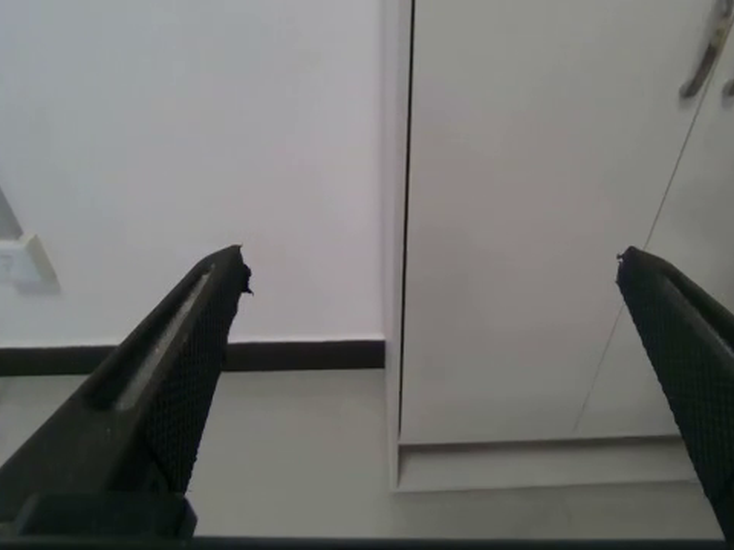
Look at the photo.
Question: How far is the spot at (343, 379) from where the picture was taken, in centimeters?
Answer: 77.2

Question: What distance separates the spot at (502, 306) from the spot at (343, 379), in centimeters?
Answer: 38.8

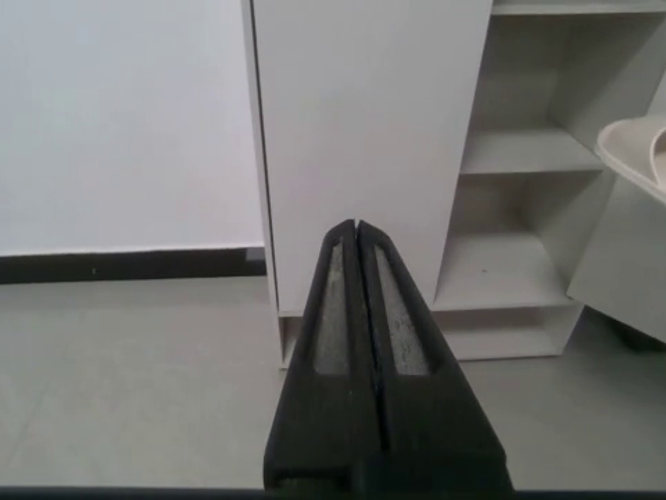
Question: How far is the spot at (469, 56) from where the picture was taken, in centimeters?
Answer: 41.2

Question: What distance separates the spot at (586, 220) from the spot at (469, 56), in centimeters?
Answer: 28.6

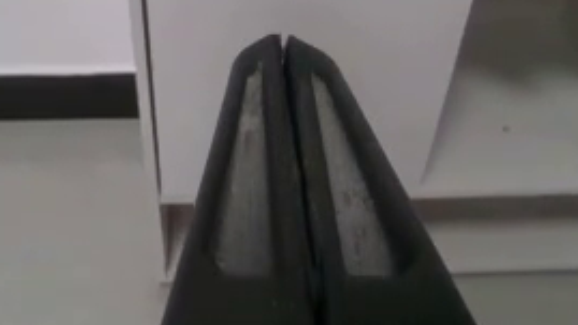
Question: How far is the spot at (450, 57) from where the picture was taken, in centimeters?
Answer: 46.8

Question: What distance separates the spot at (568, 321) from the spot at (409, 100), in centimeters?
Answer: 28.5

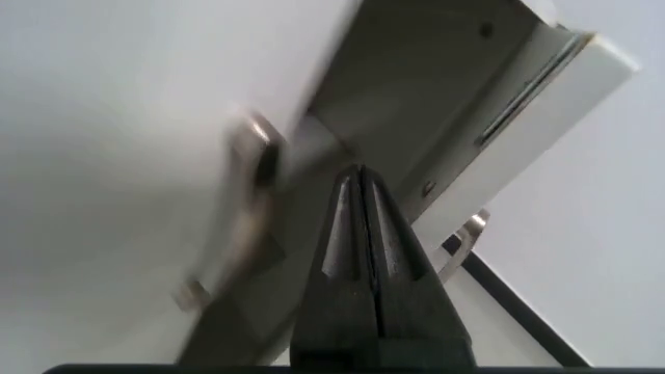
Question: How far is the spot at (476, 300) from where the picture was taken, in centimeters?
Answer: 87.8

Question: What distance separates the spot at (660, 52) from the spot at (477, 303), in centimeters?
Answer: 63.6

